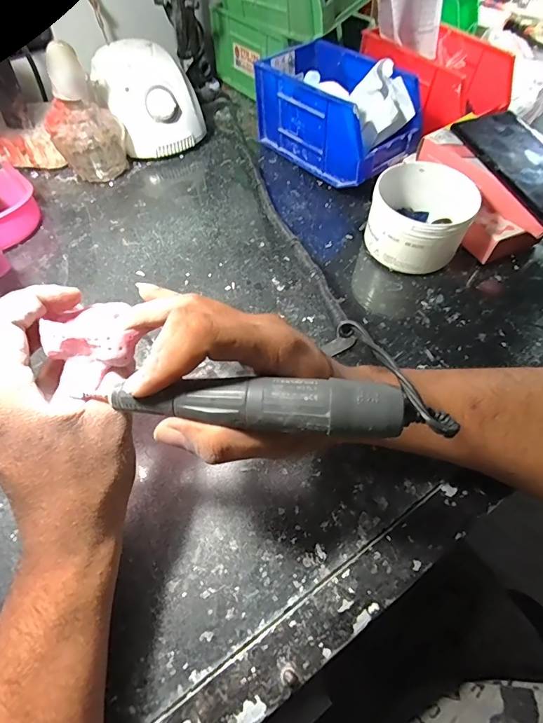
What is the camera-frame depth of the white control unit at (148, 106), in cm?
48.3
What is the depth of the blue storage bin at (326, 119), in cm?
45.7
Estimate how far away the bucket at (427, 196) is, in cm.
38.8
